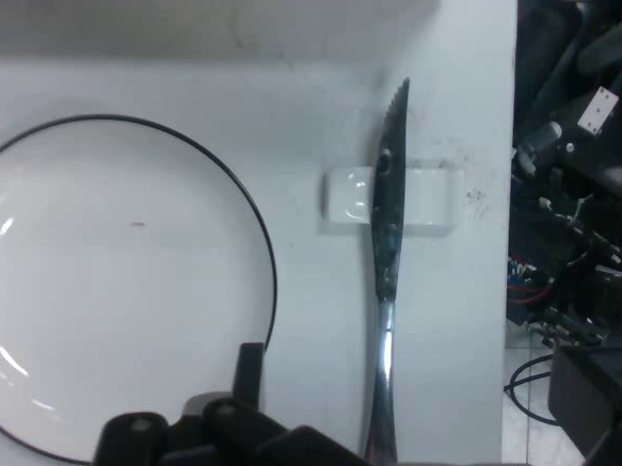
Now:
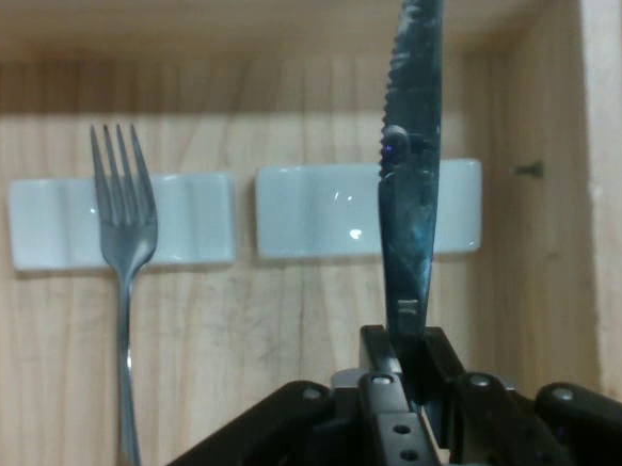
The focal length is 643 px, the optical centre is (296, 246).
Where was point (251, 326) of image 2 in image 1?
out of view
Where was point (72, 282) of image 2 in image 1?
out of view
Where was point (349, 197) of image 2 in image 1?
out of view
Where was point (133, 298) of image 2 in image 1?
out of view
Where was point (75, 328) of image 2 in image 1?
out of view
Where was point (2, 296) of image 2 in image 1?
out of view
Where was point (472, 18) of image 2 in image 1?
out of view
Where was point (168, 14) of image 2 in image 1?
out of view
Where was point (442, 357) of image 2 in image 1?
on the gripper
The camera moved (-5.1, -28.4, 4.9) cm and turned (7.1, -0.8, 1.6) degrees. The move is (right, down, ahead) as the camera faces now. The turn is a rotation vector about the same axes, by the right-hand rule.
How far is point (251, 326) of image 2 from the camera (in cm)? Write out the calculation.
In image 1: out of view, so can't triangulate
Depth: about 32.0 cm
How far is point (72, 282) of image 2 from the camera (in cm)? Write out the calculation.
In image 1: out of view, so can't triangulate
Depth: about 32.5 cm
